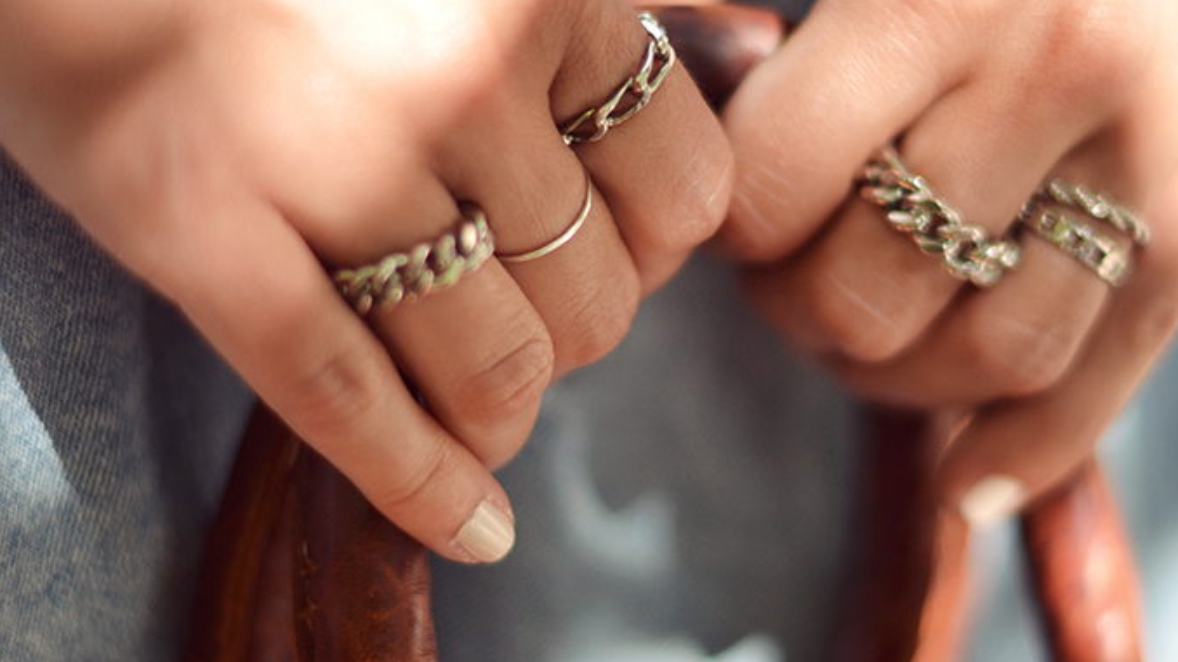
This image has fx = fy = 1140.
- foreground pick, the silver ring at x=419, y=266 vs the stacked ring at x=935, y=223: The silver ring.
- proximity winner the spot at x=106, y=32 vs the spot at x=980, y=28: The spot at x=106, y=32.
- line length the ring on index finger at x=626, y=91 to the silver ring at x=419, y=266: 32mm.
- distance from camera to the ring on index finger at x=626, y=91: 134mm.
- depth at the spot at x=339, y=221: 125mm.
- the spot at x=690, y=185 observed depth: 141mm.
